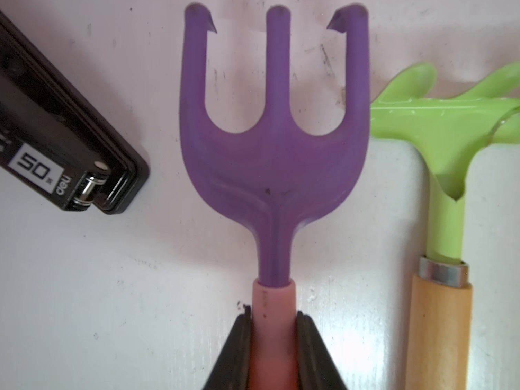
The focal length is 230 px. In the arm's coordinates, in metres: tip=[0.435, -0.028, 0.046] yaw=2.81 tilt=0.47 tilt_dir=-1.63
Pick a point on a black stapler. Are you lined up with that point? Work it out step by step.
Black stapler: pixel (35, 125)
Where the gripper would land: (271, 328)
Error right in the image ≈ -0.103 m
Error up in the image ≈ 0.081 m
Image right, in the arm's axes = (cos(yaw), sin(yaw)) = (cos(2.81), sin(2.81)) = (-0.946, 0.326)
Image up, in the arm's axes = (-sin(yaw), cos(yaw)) = (-0.326, -0.946)
Move = error right × image right + error up × image up = -0.103 × (-0.946, 0.326) + 0.081 × (-0.326, -0.946) = (0.071, -0.110) m
Goal = tip + move = (0.435, -0.028) + (0.071, -0.110) = (0.506, -0.138) m
Length of the move = √(0.071² + (-0.110)²) = 0.131 m
Lined up (within 0.02 m)? 0.131 ≥ 0.02, so no
